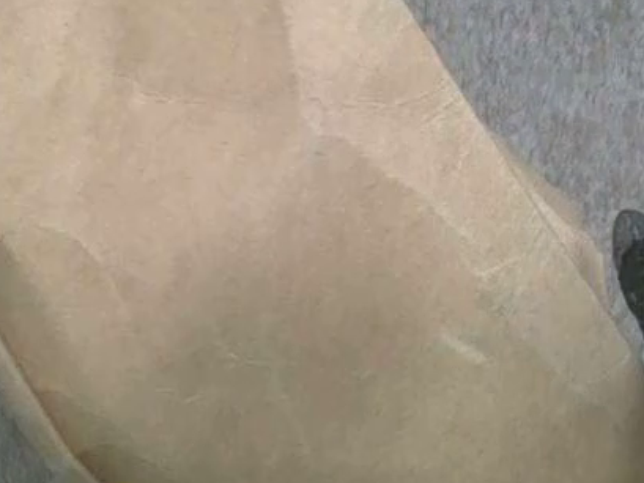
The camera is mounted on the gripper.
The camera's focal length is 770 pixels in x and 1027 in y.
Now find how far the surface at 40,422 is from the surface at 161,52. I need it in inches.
2.1

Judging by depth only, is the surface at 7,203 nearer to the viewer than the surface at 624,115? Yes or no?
yes

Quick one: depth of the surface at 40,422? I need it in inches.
5.1

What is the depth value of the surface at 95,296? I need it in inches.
5.2

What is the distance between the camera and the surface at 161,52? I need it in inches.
5.3

